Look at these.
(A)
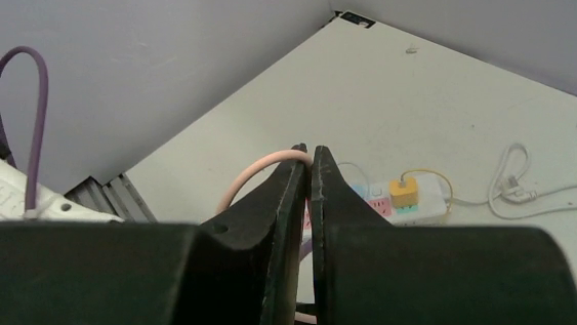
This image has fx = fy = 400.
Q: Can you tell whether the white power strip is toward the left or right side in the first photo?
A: left
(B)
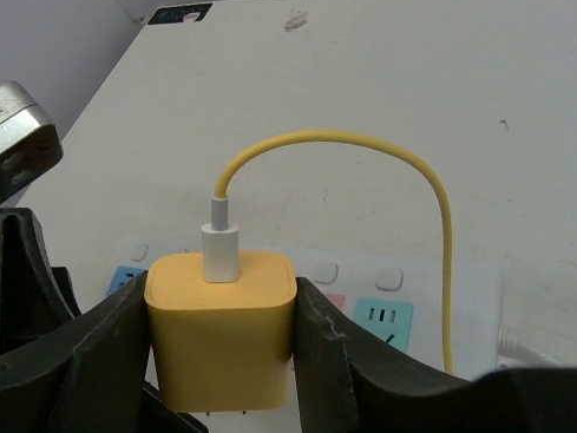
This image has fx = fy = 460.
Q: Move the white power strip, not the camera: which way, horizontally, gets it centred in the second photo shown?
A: left
